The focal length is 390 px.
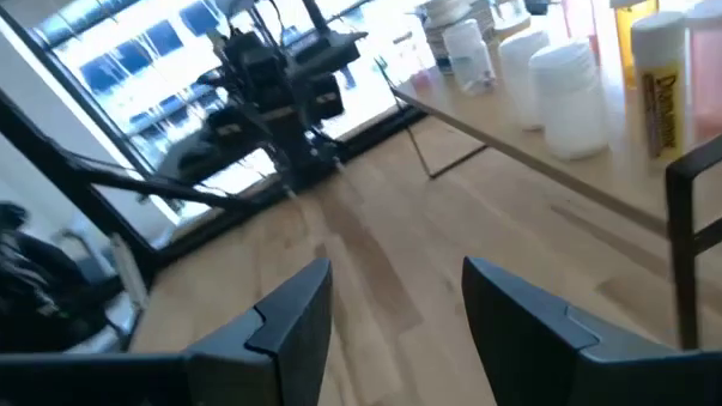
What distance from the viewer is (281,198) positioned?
76.5 centimetres

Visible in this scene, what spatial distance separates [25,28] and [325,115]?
10.172 ft

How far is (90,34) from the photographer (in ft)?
8.74

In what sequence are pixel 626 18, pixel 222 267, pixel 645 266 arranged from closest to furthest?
1. pixel 626 18
2. pixel 645 266
3. pixel 222 267

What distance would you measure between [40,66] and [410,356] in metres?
3.38

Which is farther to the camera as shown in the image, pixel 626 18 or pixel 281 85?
pixel 281 85

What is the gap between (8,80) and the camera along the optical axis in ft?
8.49

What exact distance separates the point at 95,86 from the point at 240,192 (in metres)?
2.75

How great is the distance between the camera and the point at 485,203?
18.79 inches

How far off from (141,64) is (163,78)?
0.16 metres

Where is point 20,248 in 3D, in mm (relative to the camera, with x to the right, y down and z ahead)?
(-660, 88, 751)

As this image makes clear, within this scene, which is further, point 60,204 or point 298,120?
point 60,204

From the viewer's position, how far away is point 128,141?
9.944ft

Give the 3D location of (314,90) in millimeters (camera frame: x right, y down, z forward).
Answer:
(-68, -164, 565)

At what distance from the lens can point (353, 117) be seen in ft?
3.02

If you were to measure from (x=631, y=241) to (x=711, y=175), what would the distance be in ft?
0.63

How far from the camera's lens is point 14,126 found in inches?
23.58

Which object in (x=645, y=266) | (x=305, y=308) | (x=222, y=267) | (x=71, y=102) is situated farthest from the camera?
(x=71, y=102)

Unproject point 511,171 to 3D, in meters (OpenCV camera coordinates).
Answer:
(0.197, -0.041, 0.503)

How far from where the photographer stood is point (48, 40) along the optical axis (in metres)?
2.62

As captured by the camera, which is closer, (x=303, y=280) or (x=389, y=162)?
(x=303, y=280)

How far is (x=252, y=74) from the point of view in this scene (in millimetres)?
533

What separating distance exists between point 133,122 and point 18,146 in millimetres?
2716
